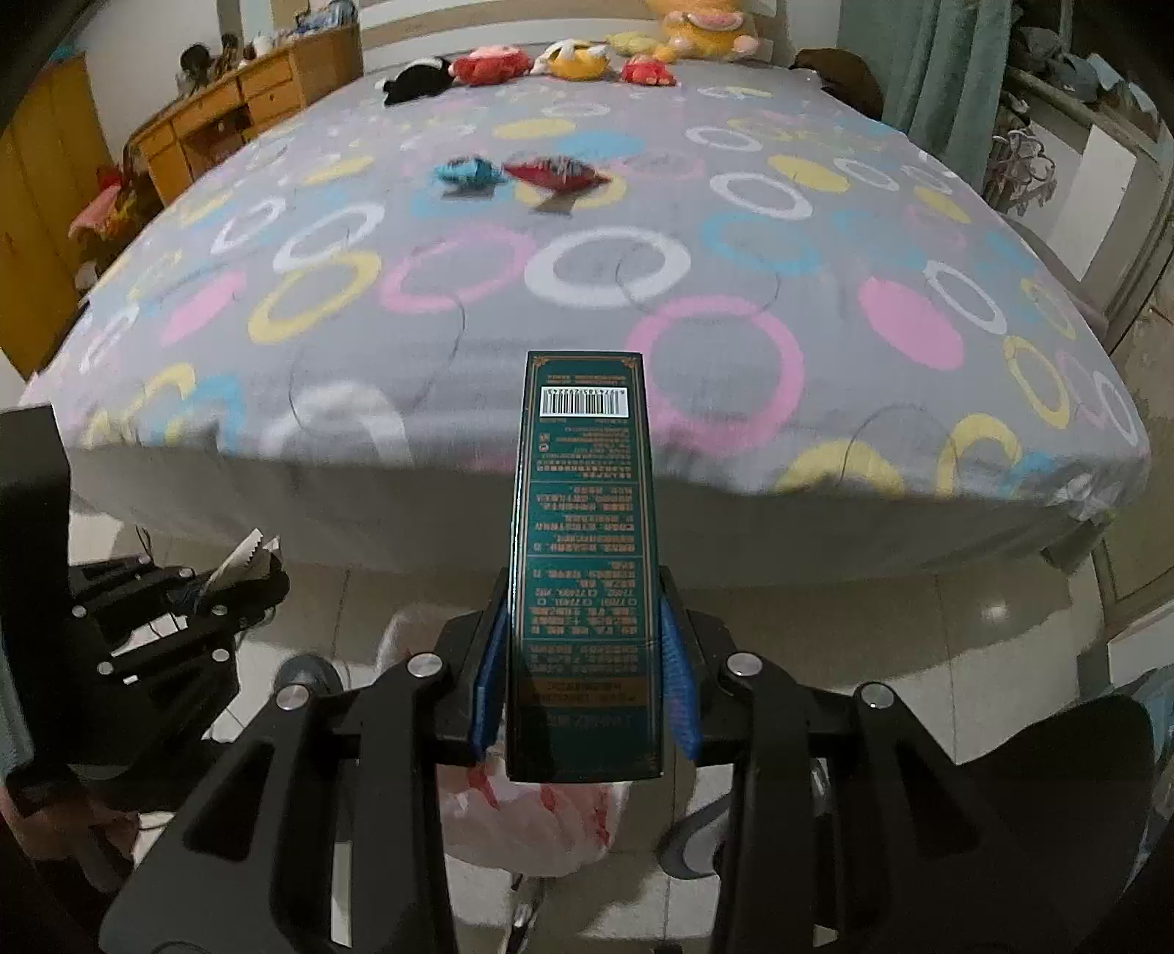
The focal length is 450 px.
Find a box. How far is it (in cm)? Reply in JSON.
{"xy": [585, 647], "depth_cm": 9.3}
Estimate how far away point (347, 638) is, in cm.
57.1
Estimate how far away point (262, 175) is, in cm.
51.3
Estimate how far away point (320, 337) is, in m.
0.239
